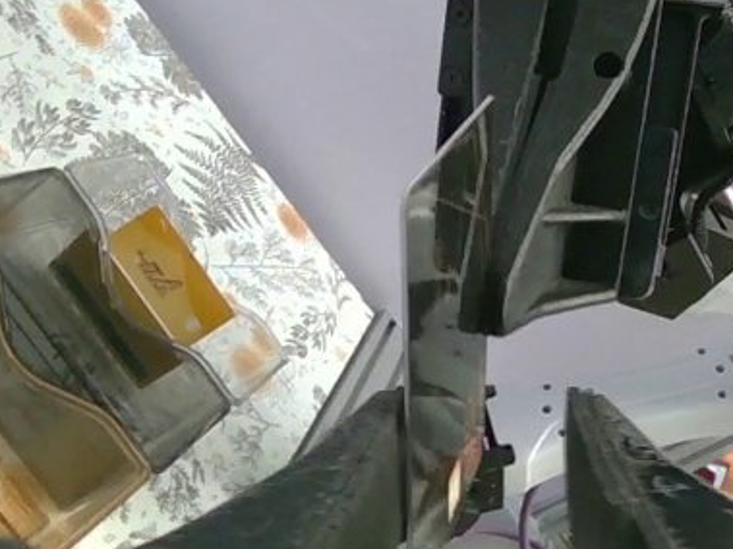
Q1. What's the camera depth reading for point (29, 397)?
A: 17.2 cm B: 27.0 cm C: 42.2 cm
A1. C

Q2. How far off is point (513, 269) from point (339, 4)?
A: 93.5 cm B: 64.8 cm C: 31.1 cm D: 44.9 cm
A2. B

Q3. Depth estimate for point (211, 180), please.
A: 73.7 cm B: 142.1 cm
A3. A

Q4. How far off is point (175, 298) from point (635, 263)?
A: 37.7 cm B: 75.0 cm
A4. A

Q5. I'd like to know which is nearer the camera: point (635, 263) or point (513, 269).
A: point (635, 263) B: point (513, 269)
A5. B

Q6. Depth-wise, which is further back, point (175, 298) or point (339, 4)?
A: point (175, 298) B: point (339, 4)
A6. B

